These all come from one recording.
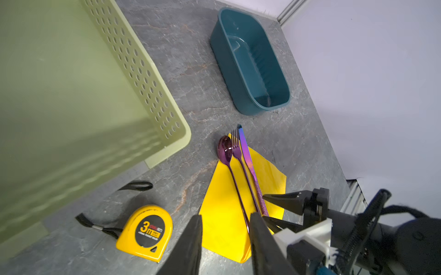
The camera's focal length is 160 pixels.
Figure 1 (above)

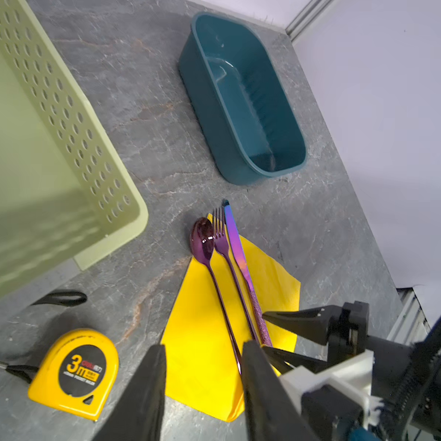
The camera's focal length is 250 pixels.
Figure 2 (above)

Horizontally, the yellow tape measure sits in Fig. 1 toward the left.
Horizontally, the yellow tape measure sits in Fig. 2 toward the left.
